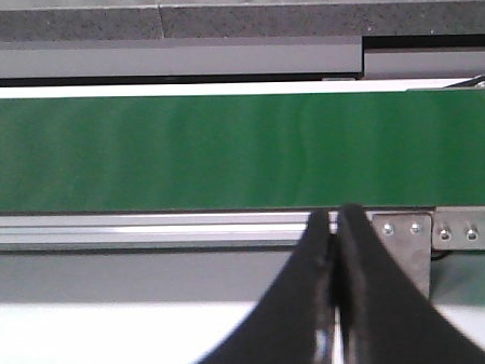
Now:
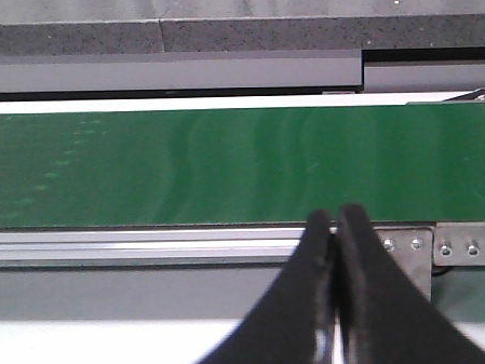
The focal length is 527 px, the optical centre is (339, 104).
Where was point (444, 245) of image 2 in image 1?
[443, 230]
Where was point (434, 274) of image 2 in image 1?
[433, 258]
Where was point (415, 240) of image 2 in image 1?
[414, 224]
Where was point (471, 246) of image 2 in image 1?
[470, 231]
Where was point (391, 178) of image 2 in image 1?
[391, 163]
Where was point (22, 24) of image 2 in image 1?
[21, 9]
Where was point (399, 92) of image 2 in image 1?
[399, 78]
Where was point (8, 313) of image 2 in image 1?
[9, 296]
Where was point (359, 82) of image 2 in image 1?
[359, 69]
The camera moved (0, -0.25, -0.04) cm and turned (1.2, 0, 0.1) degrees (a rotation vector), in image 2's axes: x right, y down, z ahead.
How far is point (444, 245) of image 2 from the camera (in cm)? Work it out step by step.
Same point in image 1: (443, 230)
Lens distortion: small
Corrected for the turn = (443, 230) rotated by (-1.2, 0, -0.1) degrees = (444, 242)
Parallax in y = 242 − 245 = -3 px, too small to triangulate
Estimated depth ≈ 30.2 cm
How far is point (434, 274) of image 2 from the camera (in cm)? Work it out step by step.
Same point in image 1: (433, 258)
Lens distortion: small
Corrected for the turn = (433, 258) rotated by (-1.2, 0, -0.1) degrees = (434, 270)
Parallax in y = 270 − 274 = -4 px, too small to triangulate
Estimated depth ≈ 32.3 cm
